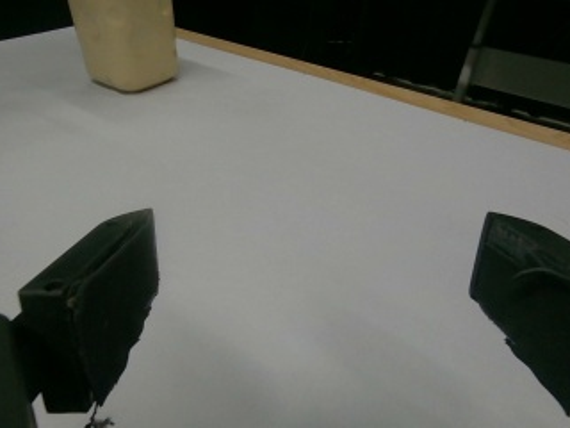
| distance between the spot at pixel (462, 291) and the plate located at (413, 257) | Plate not visible. |
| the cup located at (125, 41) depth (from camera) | 0.376 m. |
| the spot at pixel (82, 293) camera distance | 0.063 m. |
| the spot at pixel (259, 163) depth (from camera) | 0.320 m. |
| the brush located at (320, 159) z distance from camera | No brush in view. |
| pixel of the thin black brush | Can't see any thin black brush. |
